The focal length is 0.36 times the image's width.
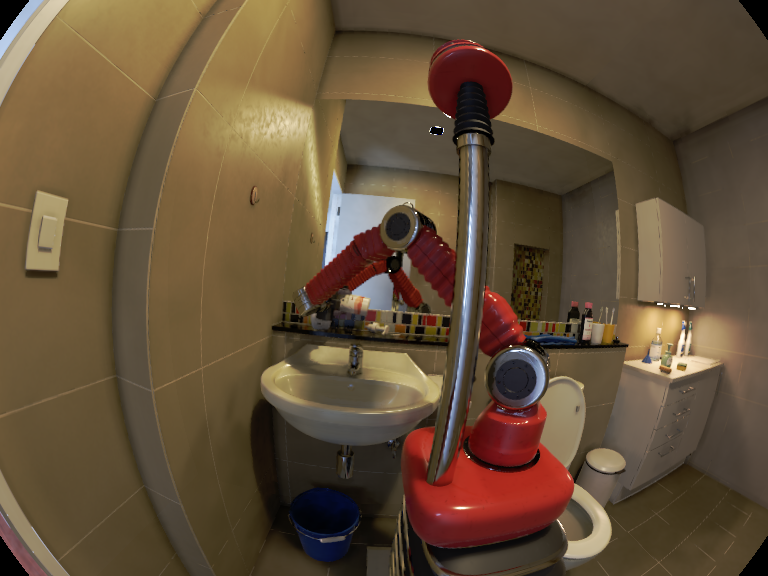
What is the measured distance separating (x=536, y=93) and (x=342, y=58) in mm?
1146

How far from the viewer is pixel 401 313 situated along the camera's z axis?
115.5 centimetres

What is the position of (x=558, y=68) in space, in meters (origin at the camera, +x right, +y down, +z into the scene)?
(1.150, -1.446, 1.138)

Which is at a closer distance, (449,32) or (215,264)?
(215,264)

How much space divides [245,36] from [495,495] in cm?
114.1

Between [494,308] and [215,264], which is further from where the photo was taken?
[215,264]

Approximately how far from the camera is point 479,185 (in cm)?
37.2

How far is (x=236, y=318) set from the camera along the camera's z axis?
0.727 m

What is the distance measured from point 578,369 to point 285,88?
1752 millimetres

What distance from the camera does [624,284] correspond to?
46.98 inches

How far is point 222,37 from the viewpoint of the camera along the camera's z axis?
1.184 ft

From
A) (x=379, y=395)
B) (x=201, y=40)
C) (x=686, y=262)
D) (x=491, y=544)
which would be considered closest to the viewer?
(x=491, y=544)

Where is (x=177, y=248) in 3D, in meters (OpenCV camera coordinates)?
(-0.412, -0.079, 0.438)

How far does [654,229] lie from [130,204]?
2.217 m

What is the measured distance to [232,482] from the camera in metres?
0.623

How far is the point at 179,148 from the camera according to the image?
0.379 metres

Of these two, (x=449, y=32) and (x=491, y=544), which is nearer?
(x=491, y=544)

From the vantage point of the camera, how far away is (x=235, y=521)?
1.906 feet

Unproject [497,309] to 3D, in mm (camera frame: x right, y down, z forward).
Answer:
(208, 39, 474)

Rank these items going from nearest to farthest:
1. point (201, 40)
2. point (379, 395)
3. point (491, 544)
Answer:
point (491, 544), point (201, 40), point (379, 395)

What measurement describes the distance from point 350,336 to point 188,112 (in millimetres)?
888

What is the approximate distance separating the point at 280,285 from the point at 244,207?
45.4cm

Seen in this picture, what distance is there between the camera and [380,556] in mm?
683
